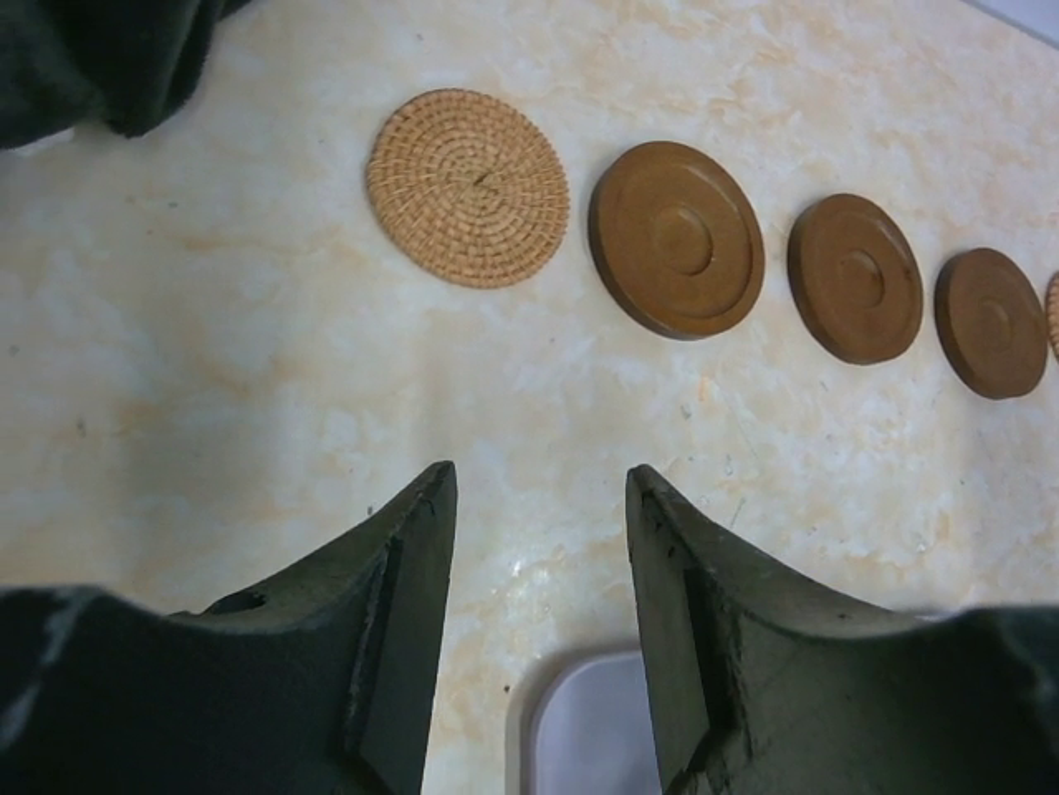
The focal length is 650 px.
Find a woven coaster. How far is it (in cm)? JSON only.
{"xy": [469, 194], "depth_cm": 30.0}
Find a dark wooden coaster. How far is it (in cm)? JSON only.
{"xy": [674, 236], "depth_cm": 34.8}
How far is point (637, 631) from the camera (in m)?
0.304
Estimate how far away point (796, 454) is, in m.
0.365
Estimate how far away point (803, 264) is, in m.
0.379
